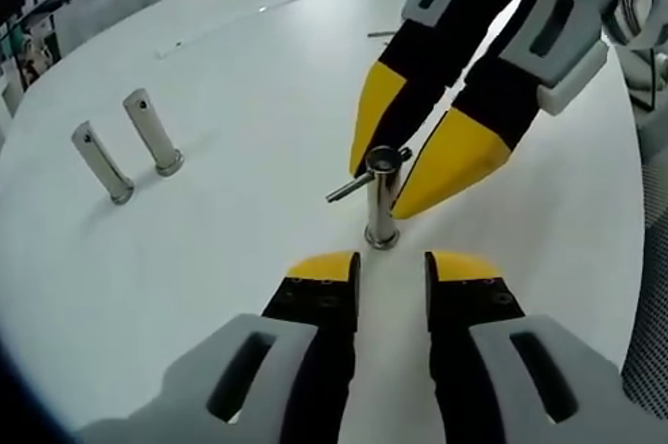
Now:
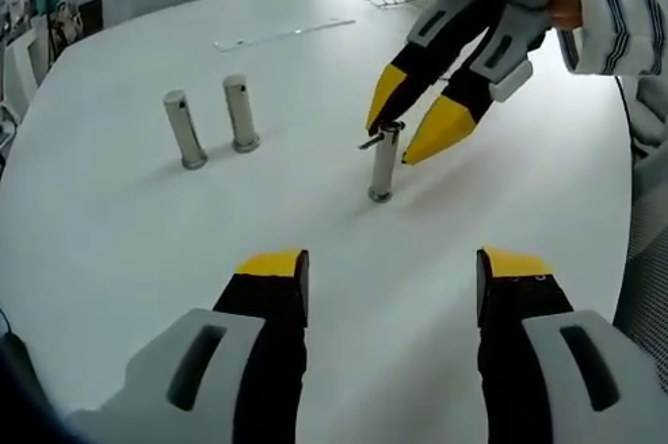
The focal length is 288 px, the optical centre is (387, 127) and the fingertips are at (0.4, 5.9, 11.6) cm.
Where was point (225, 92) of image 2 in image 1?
[127, 112]
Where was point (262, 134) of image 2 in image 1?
[184, 150]
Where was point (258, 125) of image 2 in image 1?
[176, 139]
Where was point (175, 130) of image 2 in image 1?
[91, 166]
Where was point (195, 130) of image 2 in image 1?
[112, 161]
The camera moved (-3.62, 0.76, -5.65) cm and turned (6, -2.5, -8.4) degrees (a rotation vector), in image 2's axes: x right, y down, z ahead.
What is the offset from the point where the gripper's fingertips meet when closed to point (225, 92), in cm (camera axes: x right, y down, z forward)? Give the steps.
Same point in image 1: (127, 112)
Lens distortion: too large to triangulate
Depth by eye ≈ 19.6 cm
Right of the camera ≈ -12.6 cm
Down from the camera ≈ -2.7 cm
From the fingertips = (right, down, depth) - fingertips = (-12.6, -2.7, 19.6) - (0.4, 5.9, 11.6) = (-13.0, -8.6, 8.0) cm
Between the fingers? no
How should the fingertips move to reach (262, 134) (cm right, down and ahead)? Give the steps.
Same point in image 1: (184, 150)
Lens distortion: too large to triangulate
Depth by eye ≈ 24.7 cm
Right of the camera ≈ -11.6 cm
Down from the camera ≈ 0.7 cm
From the fingertips = (right, down, depth) - fingertips = (-11.6, 0.7, 24.7) - (0.4, 5.9, 11.6) = (-12.0, -5.2, 13.1) cm
Between the fingers? no
